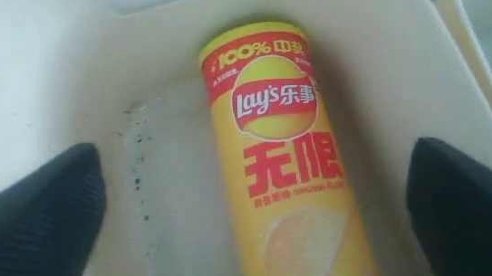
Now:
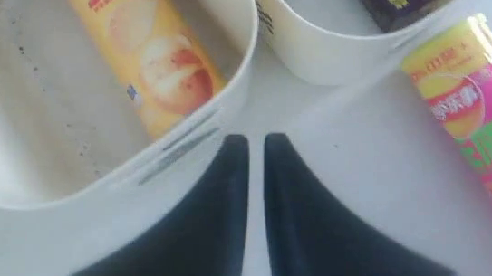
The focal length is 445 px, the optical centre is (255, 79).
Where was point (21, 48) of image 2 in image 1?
[137, 180]
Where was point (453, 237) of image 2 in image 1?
out of view
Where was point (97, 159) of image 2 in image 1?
out of view
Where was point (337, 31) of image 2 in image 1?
out of view
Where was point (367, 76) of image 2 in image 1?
out of view
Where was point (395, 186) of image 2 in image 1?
out of view
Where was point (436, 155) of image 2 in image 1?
out of view
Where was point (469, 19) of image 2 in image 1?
out of view
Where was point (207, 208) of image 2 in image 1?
on the gripper
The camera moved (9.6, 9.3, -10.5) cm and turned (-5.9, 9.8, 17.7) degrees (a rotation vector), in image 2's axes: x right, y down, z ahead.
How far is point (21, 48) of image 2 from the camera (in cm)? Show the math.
Match in image 1: (137, 180)
Lens distortion: small
Without the rotation = (137, 180) rotated by (5.9, -9.8, -17.7) degrees = (87, 181)
Shift in y = 181 - 48 = 133 px
Pixels from centre = 181 - 79 = 102 px
Depth = (focal length · move down - pixels from centre · move ahead) / shift = (445 · 9.3 - 102 · (-10.5)) / 133 = (4138.5 - (-1071)) / 133 = 5209.5 / 133 = 39.2 cm
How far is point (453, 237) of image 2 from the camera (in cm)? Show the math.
Match in image 1: out of view, so can't triangulate
Depth by eye ≈ 33.9 cm
